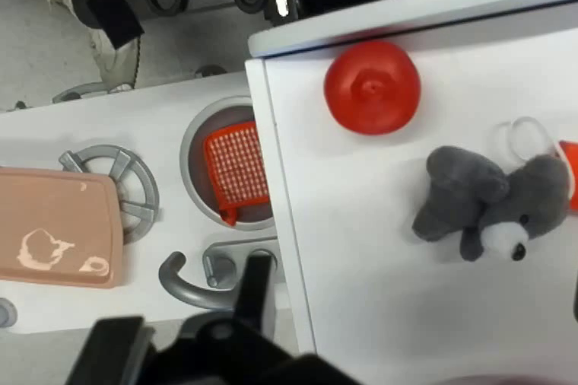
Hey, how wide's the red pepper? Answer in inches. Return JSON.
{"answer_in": 1.5}
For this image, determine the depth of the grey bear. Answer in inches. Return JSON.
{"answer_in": 9.0}
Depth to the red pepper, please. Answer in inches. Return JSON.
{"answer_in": 8.7}
